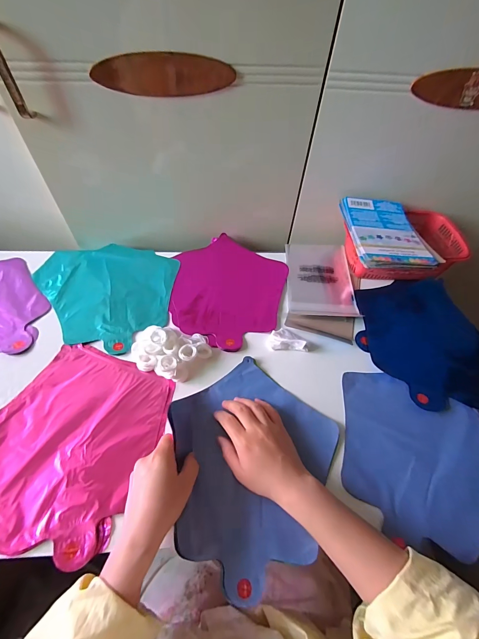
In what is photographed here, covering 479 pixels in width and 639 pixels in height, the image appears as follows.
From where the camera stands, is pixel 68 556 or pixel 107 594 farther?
pixel 68 556

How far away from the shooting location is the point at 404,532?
0.353 m

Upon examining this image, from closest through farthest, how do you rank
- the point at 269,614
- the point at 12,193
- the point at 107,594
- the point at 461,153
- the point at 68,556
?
the point at 107,594
the point at 68,556
the point at 269,614
the point at 461,153
the point at 12,193

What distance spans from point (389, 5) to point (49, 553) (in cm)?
113.8

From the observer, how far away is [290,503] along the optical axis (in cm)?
33.1

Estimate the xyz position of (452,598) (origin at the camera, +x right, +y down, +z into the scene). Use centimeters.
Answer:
(19.2, 25.1, 26.7)

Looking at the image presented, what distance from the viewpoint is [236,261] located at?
595 millimetres

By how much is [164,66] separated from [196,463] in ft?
1.792

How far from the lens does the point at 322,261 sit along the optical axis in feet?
2.217

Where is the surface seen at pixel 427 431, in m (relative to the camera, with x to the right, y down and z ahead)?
(0.265, 0.158, 0.419)

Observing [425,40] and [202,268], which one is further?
[425,40]

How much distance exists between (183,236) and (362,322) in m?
0.447

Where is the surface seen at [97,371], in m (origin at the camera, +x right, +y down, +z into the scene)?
(-0.214, 0.078, 0.447)

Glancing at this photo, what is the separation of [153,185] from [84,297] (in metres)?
0.283

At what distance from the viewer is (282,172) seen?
0.665 meters

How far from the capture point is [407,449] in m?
0.406

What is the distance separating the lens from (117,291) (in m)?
0.544

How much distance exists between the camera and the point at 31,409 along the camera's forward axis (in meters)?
0.413

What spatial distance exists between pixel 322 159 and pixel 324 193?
65 millimetres

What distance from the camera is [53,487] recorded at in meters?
0.355

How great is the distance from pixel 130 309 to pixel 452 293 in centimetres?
109.0

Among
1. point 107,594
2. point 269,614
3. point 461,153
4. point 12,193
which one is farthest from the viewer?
point 12,193

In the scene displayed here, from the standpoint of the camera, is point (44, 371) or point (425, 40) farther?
point (425, 40)
